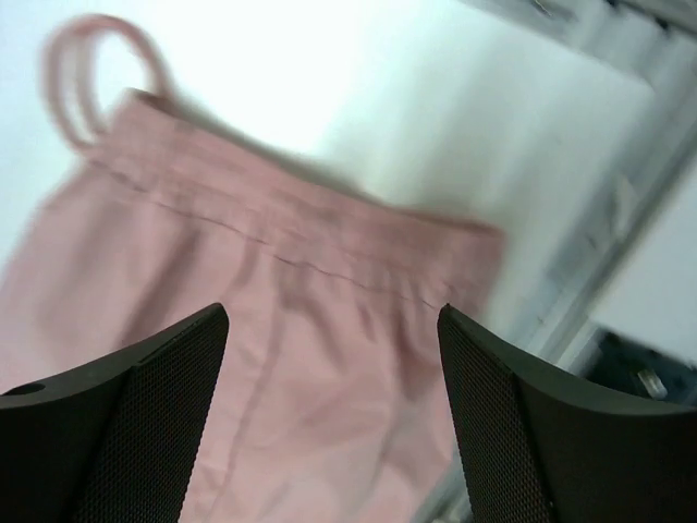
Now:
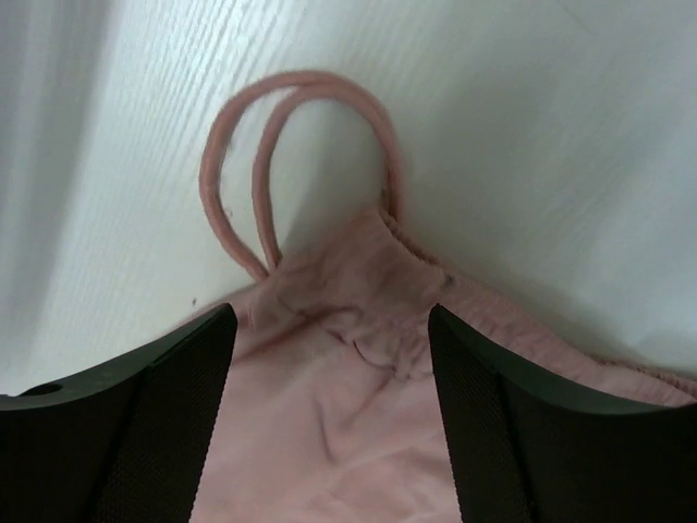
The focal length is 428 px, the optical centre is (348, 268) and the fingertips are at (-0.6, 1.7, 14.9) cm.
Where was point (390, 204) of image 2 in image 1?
[161, 93]
